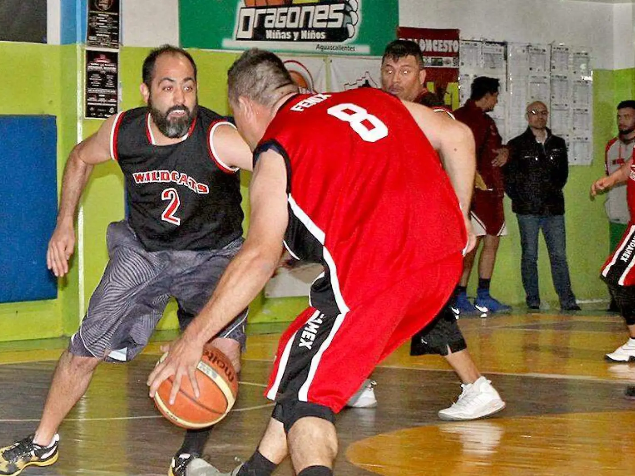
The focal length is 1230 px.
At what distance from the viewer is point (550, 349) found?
412 inches

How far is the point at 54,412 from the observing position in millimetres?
5834

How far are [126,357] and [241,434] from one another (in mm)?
1008

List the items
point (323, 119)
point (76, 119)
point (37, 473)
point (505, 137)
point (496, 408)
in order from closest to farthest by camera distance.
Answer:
1. point (323, 119)
2. point (37, 473)
3. point (496, 408)
4. point (76, 119)
5. point (505, 137)

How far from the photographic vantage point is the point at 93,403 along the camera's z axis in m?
7.86

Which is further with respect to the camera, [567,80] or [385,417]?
[567,80]

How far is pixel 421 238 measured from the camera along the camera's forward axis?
4336 mm

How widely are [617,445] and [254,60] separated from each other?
3136 millimetres

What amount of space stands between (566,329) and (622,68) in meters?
5.53

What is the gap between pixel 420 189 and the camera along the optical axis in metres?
4.35

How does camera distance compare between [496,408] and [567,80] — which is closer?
[496,408]

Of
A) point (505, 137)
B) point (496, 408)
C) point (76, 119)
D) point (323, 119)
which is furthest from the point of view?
point (505, 137)

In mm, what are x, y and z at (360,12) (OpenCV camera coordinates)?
(496, -2575, 14100)

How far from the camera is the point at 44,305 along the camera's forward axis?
12.3 m

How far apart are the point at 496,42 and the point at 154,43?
4.74 metres

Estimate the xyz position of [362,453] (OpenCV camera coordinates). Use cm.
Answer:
(23, 109, 624)

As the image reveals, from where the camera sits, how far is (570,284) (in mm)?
14878

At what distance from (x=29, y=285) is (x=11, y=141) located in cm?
139

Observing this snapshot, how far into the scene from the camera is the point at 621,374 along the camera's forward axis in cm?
902

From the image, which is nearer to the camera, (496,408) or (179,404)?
(179,404)

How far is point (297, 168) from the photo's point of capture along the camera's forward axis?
4128 millimetres

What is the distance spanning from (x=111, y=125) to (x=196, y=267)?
0.84m

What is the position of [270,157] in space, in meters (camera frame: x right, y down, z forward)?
(-0.16, -0.27, 4.15)
